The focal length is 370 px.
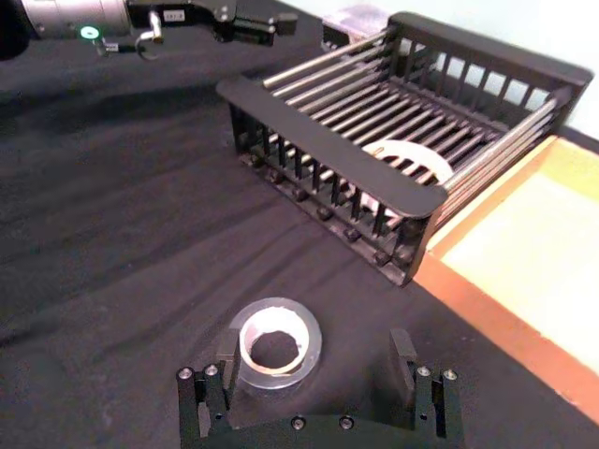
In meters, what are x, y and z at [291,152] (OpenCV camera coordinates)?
(-0.010, -0.078, 0.371)

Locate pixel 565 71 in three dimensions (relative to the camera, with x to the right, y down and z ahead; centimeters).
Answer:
(23.4, -14.1, 32.3)

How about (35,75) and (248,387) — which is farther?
(35,75)

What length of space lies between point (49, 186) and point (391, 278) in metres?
0.342

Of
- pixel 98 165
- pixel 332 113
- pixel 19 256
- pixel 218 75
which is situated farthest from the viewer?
pixel 218 75

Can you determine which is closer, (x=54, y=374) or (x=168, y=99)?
(x=54, y=374)

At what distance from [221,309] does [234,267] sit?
3.8 centimetres

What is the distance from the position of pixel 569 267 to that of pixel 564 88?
0.512ft

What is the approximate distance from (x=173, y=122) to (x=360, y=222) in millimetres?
274

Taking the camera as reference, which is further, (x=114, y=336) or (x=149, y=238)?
(x=149, y=238)

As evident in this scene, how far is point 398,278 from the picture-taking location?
11.01 inches

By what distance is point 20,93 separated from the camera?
1.615 ft

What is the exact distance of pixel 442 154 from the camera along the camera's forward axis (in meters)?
0.384

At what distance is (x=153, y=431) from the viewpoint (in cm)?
21.7

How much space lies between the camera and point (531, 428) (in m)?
0.214

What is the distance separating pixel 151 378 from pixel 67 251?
146 mm

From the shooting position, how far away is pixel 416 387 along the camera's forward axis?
0.496 feet

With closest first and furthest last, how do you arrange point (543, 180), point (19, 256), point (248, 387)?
point (248, 387)
point (19, 256)
point (543, 180)

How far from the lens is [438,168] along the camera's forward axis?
13.41 inches

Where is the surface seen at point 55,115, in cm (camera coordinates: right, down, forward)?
(-30.7, -14.3, 45.4)

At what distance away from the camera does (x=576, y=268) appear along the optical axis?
287mm

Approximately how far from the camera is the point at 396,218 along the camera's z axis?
309 millimetres

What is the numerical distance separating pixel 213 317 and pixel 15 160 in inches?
12.20
